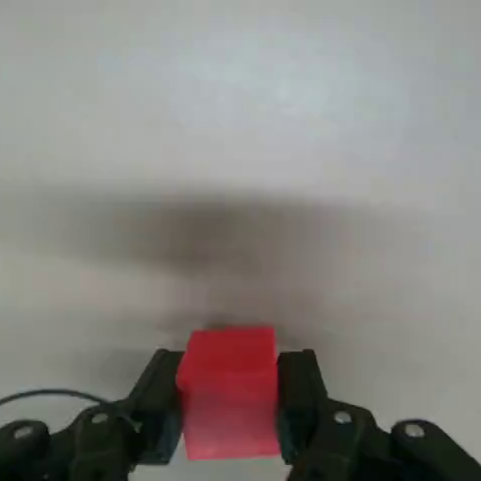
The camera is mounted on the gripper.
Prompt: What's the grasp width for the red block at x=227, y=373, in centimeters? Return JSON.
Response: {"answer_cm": 2.9}

